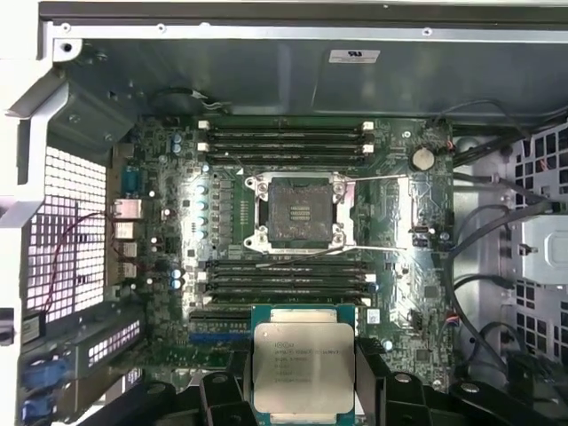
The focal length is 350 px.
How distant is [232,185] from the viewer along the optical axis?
0.33 metres

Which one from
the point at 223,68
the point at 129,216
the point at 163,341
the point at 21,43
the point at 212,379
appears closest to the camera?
the point at 212,379

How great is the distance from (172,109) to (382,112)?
192mm

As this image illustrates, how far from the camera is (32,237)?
203 millimetres

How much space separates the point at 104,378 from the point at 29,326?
8.3 centimetres

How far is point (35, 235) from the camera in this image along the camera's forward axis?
0.677 feet

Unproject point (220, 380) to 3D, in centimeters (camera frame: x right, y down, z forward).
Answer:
(-1.9, 4.9, 10.6)

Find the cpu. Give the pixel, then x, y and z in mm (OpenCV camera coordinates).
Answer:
[303,367], at (8, 62, 144)

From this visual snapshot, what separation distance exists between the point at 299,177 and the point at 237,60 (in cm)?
13.2

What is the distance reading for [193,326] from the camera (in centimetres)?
32.4

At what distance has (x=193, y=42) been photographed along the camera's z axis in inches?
7.36

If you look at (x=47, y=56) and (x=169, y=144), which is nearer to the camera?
(x=47, y=56)

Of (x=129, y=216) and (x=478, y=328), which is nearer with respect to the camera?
(x=129, y=216)

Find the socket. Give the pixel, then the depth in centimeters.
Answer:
(295, 212), 32.5 centimeters

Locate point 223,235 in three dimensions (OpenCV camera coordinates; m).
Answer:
(-0.056, 0.017, 0.325)

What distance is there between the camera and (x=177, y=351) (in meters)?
0.29

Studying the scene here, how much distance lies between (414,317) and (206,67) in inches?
10.81

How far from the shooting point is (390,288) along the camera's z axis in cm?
32.5

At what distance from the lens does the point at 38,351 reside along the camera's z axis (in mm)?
204
